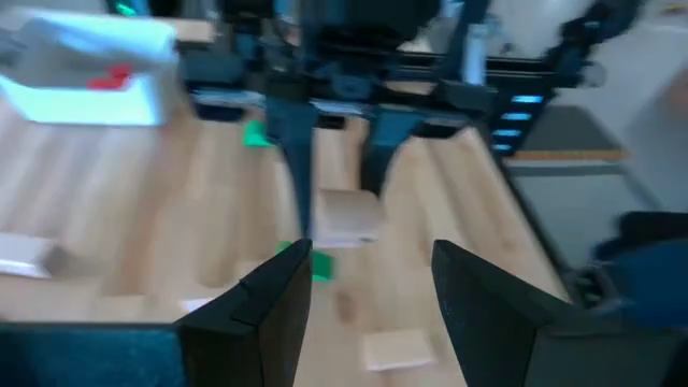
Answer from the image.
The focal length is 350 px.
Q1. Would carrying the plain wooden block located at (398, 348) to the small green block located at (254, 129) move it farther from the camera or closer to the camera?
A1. farther

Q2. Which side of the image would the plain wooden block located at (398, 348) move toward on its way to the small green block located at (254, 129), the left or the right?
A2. left

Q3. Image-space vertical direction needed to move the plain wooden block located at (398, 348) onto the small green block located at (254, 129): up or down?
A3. up

